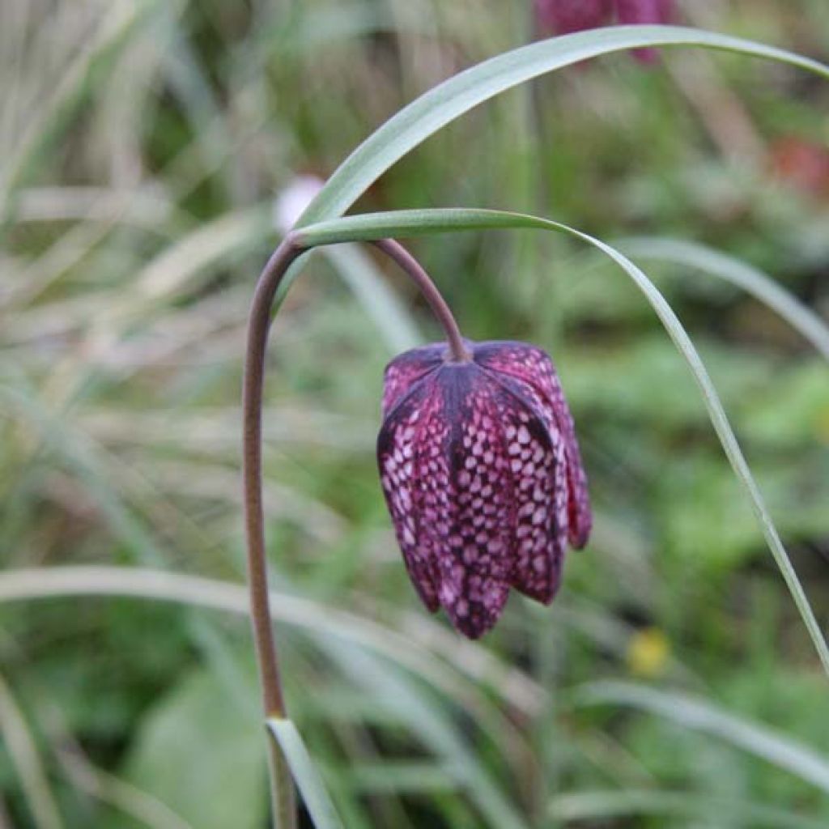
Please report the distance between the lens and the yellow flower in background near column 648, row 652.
around 52.1 cm

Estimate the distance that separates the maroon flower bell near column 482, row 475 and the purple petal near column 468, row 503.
around 0.5 cm

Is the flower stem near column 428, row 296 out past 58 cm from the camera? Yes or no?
no

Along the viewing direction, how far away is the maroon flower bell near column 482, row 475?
around 28.6 cm

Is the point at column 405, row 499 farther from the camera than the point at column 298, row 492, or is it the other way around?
the point at column 298, row 492

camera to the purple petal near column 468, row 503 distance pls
around 28.8 cm

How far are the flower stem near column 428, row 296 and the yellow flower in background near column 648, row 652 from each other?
around 26.0 cm

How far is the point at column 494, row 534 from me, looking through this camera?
around 29.1 cm

